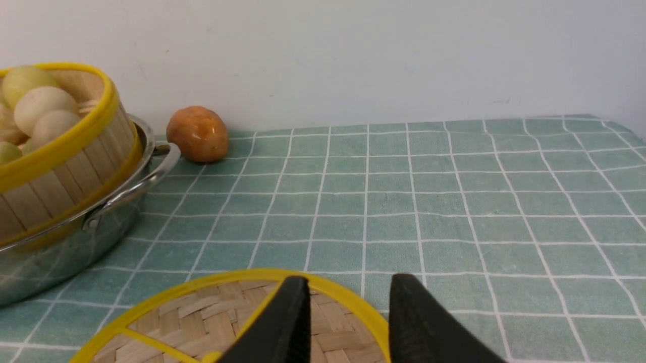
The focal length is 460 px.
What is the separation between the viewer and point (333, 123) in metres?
0.608

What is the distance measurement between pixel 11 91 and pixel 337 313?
1.061ft

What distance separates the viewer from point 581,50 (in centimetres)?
52.9

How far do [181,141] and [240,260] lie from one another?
7.77 inches

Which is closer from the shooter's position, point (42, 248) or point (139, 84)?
point (42, 248)

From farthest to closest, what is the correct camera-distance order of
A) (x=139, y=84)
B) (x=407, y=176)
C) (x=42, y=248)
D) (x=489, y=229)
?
(x=139, y=84), (x=407, y=176), (x=489, y=229), (x=42, y=248)

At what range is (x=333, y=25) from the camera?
0.531 m

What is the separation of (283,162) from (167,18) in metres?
0.213

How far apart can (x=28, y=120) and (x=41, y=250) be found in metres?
0.108

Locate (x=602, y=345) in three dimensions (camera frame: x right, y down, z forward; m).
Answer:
(0.171, 0.099, 0.292)

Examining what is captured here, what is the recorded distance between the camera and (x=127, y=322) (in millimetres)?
324

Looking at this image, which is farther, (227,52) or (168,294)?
(227,52)

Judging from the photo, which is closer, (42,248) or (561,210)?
(42,248)

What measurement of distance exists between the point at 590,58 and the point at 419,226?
31.3 centimetres

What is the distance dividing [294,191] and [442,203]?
0.508ft

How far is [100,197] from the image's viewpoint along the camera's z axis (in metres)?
0.364

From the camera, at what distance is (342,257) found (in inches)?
15.29

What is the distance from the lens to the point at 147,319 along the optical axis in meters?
0.319

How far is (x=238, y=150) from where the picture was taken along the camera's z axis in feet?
1.919

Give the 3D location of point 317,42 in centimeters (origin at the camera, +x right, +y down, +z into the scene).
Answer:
(-1.8, -17.5, 54.3)

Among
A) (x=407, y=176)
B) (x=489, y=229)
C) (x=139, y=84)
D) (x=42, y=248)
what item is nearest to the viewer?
(x=42, y=248)

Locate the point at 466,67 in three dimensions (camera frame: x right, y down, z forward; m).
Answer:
(0.161, -0.147, 0.551)

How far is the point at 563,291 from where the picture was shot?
33.3 cm
